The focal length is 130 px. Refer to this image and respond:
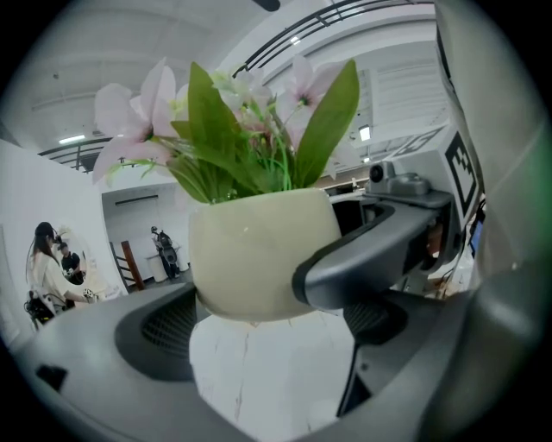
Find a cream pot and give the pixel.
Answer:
(260, 249)

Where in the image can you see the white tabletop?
(260, 380)

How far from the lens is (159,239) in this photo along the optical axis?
247.0 cm

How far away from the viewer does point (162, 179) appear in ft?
7.277

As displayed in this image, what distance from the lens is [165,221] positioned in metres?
3.078
